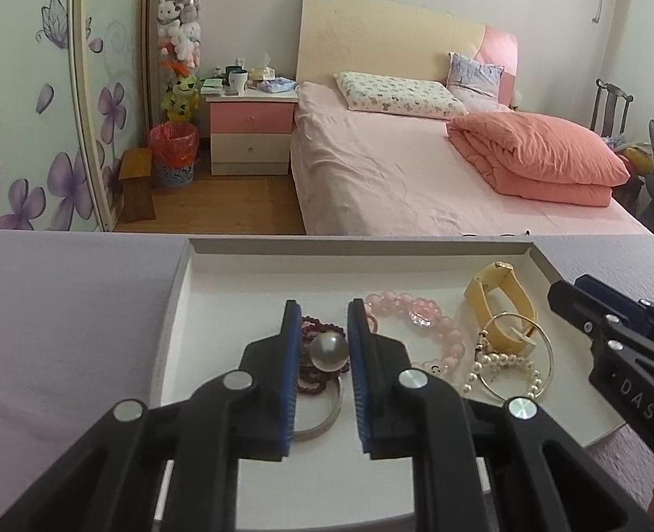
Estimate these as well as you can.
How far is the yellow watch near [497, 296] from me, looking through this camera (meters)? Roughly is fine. 0.30 m
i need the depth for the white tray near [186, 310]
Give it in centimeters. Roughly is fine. 25 cm
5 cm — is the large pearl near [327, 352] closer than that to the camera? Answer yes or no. no
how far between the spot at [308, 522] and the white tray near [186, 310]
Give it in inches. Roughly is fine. 7 in
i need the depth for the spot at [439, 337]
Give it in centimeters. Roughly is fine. 26 cm
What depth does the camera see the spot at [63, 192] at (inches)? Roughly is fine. 39 in
